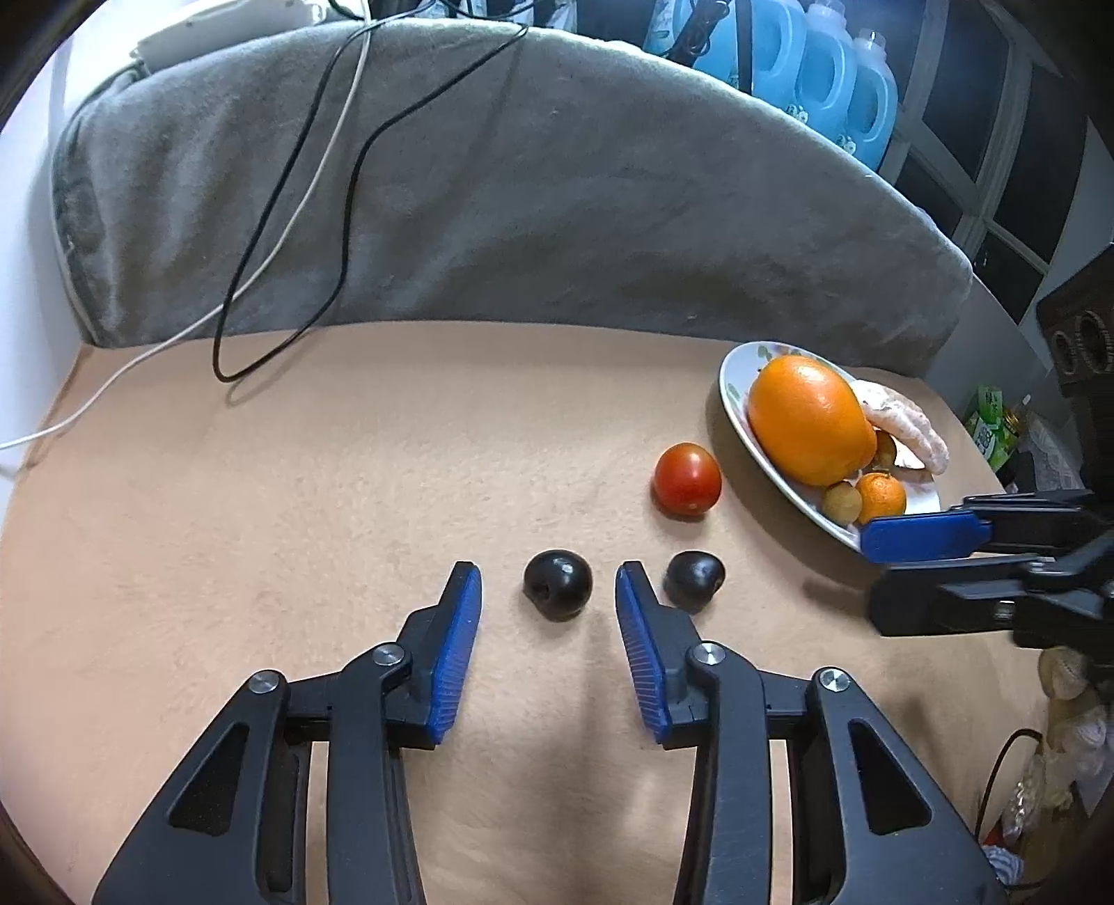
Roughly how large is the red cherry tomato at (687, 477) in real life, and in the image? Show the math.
True size ≈ 3.2 cm
Opposite edges: (687, 443), (687, 515)
Size in pixels = 515 - 443 = 72 px
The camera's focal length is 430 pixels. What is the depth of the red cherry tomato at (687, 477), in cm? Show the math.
Distance from the camera = focal length · true size / size in pixels = 430 · 3.2 / 72 = 19.1 cm
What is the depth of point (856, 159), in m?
0.20
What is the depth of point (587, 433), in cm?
21.2
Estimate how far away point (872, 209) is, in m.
0.22
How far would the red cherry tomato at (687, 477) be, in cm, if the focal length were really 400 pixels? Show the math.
Distance from the camera = focal length · true size / size in pixels = 400 · 3.2 / 72 = 17.8 cm
